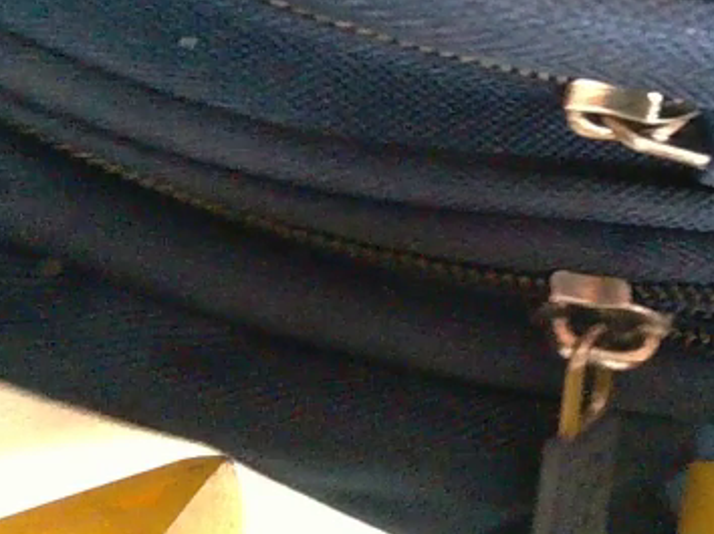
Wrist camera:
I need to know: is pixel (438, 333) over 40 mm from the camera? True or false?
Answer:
true
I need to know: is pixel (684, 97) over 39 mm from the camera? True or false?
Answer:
true
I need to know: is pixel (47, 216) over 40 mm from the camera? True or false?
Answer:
true
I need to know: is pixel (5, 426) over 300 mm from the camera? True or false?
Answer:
false
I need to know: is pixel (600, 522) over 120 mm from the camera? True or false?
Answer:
false
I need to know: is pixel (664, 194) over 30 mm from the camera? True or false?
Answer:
true
